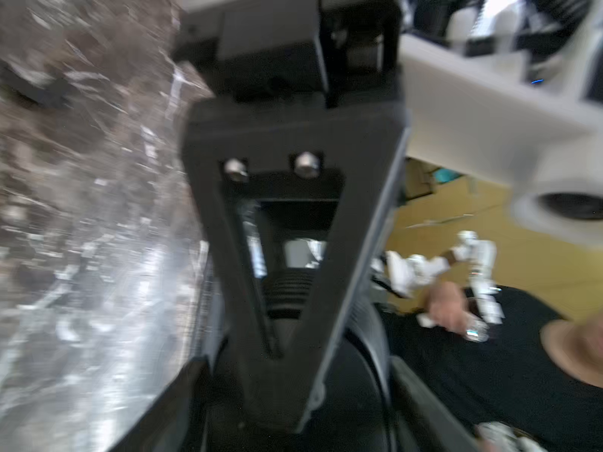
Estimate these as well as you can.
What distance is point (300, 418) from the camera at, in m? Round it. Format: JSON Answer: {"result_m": 0.06}
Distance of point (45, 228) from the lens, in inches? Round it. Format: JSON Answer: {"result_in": 9}
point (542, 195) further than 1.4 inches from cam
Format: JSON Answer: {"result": true}
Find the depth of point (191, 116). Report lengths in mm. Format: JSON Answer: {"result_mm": 73}
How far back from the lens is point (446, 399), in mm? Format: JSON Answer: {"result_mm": 663}
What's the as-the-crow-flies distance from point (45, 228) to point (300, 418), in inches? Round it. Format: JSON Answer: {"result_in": 11}
